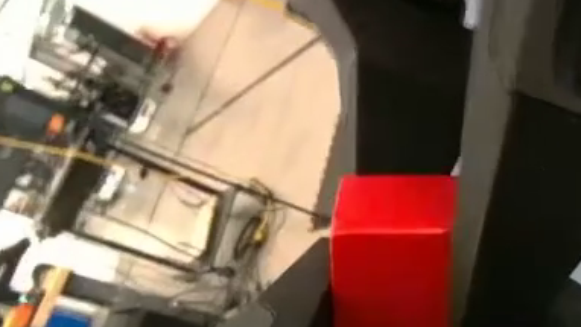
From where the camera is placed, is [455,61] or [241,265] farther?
[241,265]

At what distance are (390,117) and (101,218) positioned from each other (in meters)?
3.903

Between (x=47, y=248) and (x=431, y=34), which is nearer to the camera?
(x=431, y=34)

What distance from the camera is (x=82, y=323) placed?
304.3 centimetres

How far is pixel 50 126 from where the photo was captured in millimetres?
2690

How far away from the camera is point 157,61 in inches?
214.09

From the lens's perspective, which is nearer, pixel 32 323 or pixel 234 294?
pixel 32 323

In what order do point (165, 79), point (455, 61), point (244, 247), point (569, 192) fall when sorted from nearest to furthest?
point (569, 192)
point (455, 61)
point (244, 247)
point (165, 79)

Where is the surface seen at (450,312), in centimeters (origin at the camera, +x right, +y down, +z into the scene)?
(2.6, 2.4, 7.6)

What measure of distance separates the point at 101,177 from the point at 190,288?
841 millimetres

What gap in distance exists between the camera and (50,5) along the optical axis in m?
4.859

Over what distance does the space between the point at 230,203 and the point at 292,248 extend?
2.738ft

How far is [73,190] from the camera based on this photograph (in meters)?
2.754

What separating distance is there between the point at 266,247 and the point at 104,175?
95.8 centimetres

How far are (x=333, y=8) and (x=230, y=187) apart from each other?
3152mm

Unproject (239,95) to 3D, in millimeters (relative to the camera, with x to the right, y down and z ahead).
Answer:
(-430, -604, 4533)

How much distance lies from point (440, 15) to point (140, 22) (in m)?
5.380

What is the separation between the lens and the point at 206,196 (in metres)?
3.435

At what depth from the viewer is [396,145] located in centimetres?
13.9

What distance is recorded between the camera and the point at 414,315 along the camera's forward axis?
8.0 cm

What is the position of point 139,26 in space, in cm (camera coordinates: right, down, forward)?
(-144.4, -133.2, 514.9)

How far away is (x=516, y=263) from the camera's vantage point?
63 millimetres

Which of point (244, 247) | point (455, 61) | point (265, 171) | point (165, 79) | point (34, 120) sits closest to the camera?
point (455, 61)
